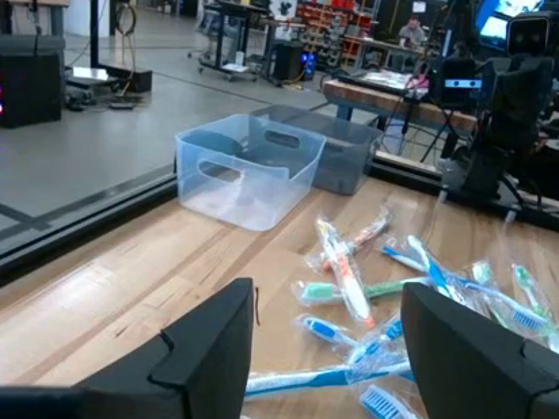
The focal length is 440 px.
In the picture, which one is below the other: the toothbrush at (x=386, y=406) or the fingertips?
The toothbrush at (x=386, y=406).
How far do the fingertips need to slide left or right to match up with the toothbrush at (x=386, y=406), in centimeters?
5.4 centimeters right.
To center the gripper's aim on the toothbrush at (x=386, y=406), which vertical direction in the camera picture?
Down.
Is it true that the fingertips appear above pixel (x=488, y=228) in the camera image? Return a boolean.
False.
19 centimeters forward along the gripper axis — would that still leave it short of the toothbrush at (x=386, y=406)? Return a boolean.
False
